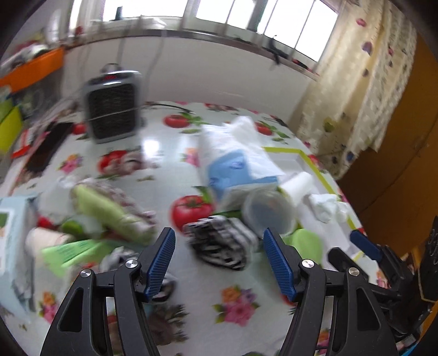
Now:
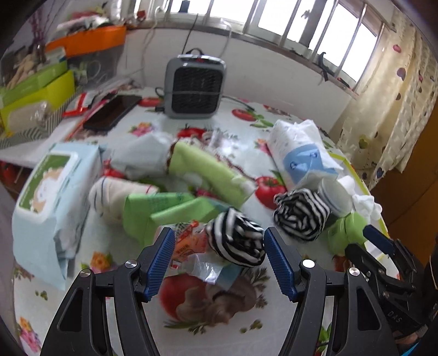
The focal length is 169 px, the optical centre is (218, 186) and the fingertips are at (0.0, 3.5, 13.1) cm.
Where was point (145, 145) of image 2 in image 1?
[55, 192]
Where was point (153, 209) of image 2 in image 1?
[64, 258]
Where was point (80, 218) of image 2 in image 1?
[26, 266]
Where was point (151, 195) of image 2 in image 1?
[59, 246]
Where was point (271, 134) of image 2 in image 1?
[199, 142]
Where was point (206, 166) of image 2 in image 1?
[100, 209]
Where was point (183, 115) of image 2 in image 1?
[106, 138]
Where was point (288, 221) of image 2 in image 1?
[207, 252]
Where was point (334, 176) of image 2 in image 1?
[272, 185]
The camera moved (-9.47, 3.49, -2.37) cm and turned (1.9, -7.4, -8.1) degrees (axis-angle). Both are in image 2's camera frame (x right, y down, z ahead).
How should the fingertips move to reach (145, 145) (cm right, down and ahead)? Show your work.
Same point in image 1: (55, 192)
Lens distortion: too large to triangulate
Depth by eye ≈ 18.6 cm
Right of the camera ≈ -8.8 cm
Down from the camera ≈ -4.9 cm
From the fingertips = (right, down, depth) − fingertips = (-8.8, -4.9, 18.6) − (0.0, 3.5, 13.1) = (-8.8, -8.4, 5.5) cm
Between the fingers? no
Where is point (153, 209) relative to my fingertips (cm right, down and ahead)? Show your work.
Same point in image 1: (64, 258)
Lens distortion: too large to triangulate
Depth by eye ≈ 14.8 cm
Right of the camera ≈ -6.0 cm
Down from the camera ≈ 2.2 cm
From the fingertips = (right, down, depth) − fingertips = (-6.0, 2.2, 14.8) − (0.0, 3.5, 13.1) = (-6.0, -1.3, 1.7) cm
Between the fingers? no
